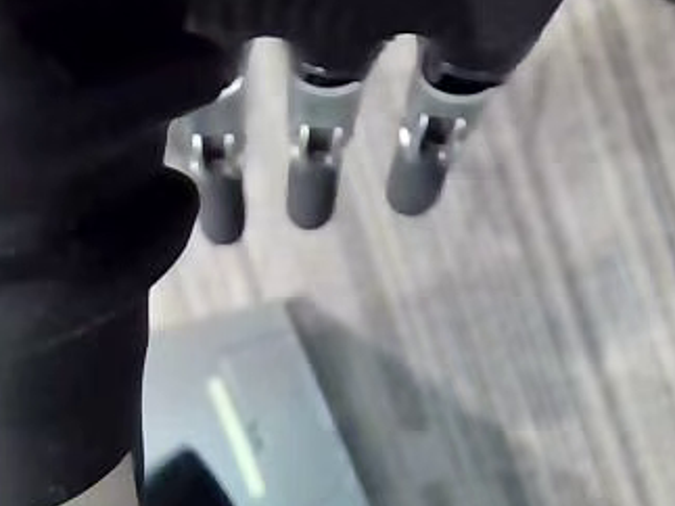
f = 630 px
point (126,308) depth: 60 millimetres.
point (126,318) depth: 64 millimetres.
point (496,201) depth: 584 millimetres.
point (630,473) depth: 573 millimetres.
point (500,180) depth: 580 millimetres.
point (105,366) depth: 64 millimetres.
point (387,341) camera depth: 641 millimetres.
